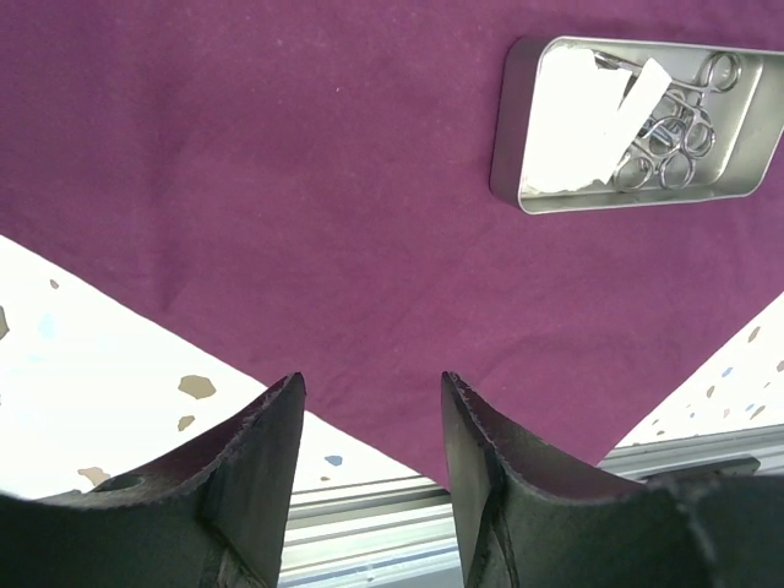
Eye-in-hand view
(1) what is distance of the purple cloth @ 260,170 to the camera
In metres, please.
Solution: About 0.226 metres from the camera.
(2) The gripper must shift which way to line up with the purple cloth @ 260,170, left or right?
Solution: I'd say left.
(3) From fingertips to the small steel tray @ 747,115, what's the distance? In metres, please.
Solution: Close to 0.341 metres.
